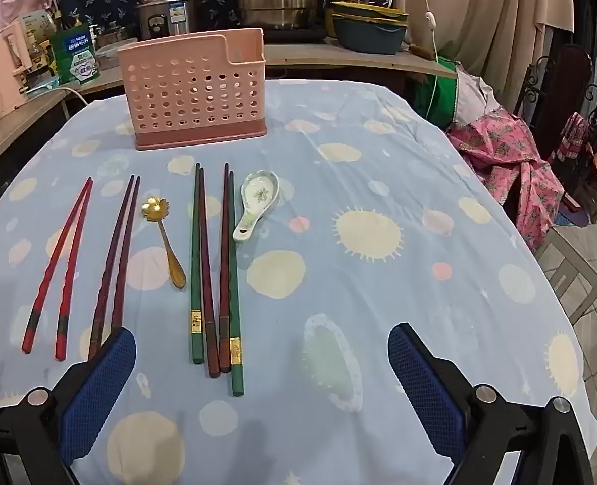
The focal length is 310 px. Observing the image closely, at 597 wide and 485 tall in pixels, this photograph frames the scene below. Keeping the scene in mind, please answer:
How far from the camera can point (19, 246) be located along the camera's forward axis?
244 mm

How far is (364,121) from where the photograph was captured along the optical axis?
17.84 inches

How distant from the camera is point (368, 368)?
0.19 metres

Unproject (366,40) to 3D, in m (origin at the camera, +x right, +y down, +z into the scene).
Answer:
(0.208, -0.562, 0.735)

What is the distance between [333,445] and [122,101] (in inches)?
26.18

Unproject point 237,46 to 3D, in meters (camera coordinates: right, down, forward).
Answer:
(-0.076, -0.267, 0.361)

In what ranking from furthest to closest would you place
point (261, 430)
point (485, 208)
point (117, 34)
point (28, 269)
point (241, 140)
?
point (117, 34), point (241, 140), point (485, 208), point (28, 269), point (261, 430)

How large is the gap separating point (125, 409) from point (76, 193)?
0.904 feet

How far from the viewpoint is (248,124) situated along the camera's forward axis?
39.3 centimetres

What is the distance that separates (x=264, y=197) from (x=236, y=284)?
0.349 ft

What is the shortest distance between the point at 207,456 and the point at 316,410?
2.83 inches

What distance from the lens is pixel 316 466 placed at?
14.8 cm

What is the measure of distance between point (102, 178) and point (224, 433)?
325 millimetres

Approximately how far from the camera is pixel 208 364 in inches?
7.30

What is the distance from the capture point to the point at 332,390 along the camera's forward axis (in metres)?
0.18

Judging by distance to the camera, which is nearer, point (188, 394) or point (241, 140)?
point (188, 394)

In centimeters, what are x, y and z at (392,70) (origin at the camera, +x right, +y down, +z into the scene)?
(28.9, -50.0, 79.4)

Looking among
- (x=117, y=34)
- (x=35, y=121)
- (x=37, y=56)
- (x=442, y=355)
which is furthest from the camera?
(x=117, y=34)

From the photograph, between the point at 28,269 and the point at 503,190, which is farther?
the point at 503,190

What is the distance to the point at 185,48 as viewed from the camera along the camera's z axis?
0.971 feet

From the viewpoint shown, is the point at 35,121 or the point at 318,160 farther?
the point at 35,121

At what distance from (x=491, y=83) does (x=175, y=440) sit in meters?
1.52

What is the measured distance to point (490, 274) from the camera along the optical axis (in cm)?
25.3
